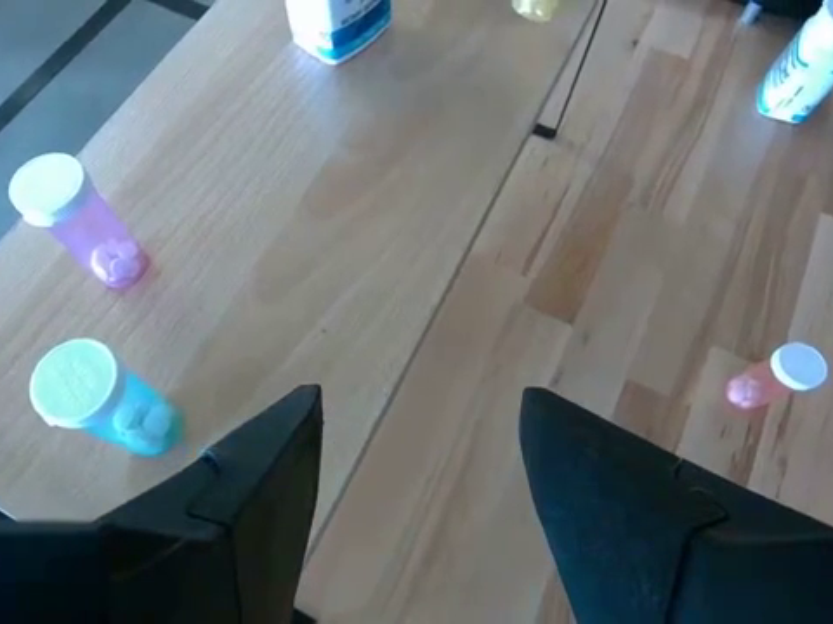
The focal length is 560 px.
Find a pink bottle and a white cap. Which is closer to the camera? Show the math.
Pink bottle: at (58, 200), depth ≈ 19.2 cm
White cap: at (799, 364), depth ≈ 31.2 cm
Comparison: 19.2 < 31.2
Closer to the camera: pink bottle
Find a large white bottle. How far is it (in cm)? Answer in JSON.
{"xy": [814, 63], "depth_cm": 40.9}
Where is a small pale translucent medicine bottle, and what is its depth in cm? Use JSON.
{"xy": [89, 397], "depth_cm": 16.3}
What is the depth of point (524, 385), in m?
0.376
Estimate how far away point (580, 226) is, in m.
0.422
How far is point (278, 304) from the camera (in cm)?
24.1
